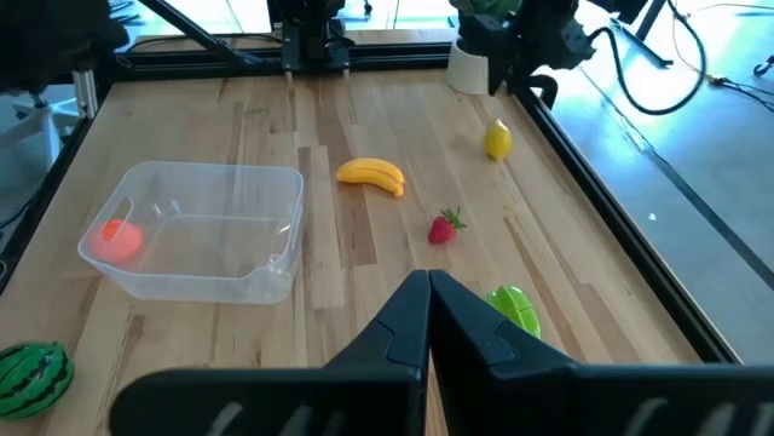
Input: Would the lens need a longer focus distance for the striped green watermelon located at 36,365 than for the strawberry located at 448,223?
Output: No.
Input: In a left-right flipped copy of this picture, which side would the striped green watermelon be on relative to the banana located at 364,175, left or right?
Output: Right.
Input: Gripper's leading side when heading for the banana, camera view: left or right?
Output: Left.
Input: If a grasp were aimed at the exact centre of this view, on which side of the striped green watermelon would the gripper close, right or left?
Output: Right.
